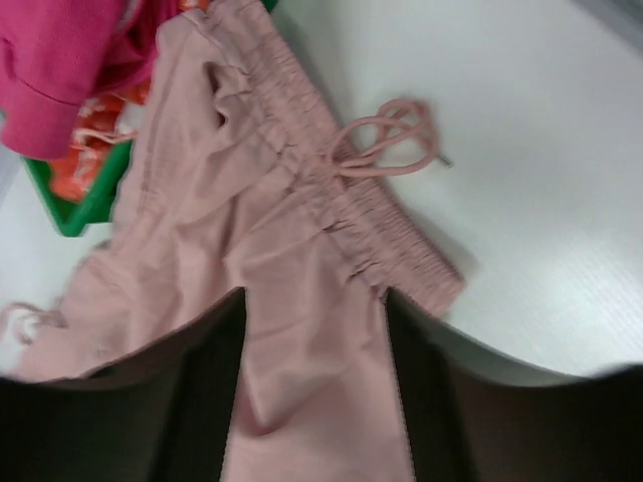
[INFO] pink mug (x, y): Not in view
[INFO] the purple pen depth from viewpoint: No purple pen visible
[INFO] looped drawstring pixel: (387,146)
